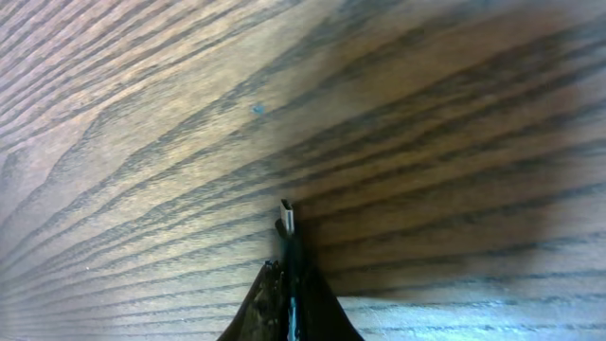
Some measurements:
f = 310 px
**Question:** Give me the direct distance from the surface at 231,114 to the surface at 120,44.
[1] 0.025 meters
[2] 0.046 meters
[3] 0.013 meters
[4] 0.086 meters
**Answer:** [2] 0.046 meters

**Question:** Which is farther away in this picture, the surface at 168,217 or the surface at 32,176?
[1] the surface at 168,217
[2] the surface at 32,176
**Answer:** [2] the surface at 32,176

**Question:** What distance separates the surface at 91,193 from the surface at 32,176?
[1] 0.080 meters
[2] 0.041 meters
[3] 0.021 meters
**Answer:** [2] 0.041 meters

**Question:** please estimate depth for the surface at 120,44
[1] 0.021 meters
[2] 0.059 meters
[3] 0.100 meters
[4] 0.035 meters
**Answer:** [3] 0.100 meters

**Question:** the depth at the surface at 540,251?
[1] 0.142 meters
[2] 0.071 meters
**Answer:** [2] 0.071 meters

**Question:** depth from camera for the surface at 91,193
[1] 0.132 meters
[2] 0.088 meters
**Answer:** [1] 0.132 meters

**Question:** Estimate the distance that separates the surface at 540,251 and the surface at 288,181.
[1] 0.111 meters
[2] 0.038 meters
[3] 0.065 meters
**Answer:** [3] 0.065 meters

